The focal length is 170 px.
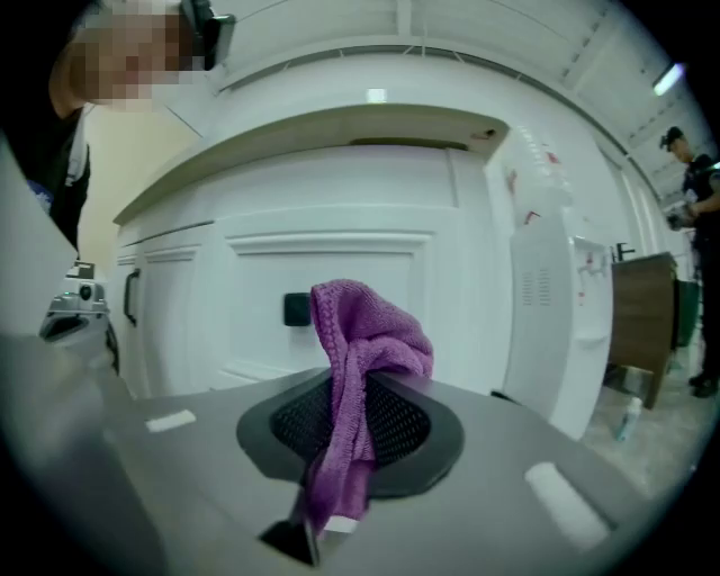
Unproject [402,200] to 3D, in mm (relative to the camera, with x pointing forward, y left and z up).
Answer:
(166, -46, 90)

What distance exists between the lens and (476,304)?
0.489ft

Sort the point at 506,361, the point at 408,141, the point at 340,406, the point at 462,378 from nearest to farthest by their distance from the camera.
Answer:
1. the point at 340,406
2. the point at 462,378
3. the point at 408,141
4. the point at 506,361

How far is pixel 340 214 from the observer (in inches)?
6.28

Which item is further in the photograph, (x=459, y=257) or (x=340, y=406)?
(x=459, y=257)

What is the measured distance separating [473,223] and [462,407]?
0.566 ft

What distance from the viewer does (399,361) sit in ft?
0.308

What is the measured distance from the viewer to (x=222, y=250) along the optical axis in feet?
0.565

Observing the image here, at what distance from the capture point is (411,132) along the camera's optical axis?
0.507ft

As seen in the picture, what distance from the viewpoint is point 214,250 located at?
175 millimetres

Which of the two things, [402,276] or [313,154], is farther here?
[313,154]

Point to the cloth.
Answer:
(357, 370)

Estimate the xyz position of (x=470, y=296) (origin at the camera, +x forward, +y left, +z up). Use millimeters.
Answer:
(150, -111, -11)

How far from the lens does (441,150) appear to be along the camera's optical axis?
16.8cm

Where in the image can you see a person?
(708, 239)

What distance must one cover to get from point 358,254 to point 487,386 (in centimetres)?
20.2

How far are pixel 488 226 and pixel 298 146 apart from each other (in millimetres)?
252

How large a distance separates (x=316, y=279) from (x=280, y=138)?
0.622 feet

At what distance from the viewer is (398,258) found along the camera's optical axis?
157 millimetres
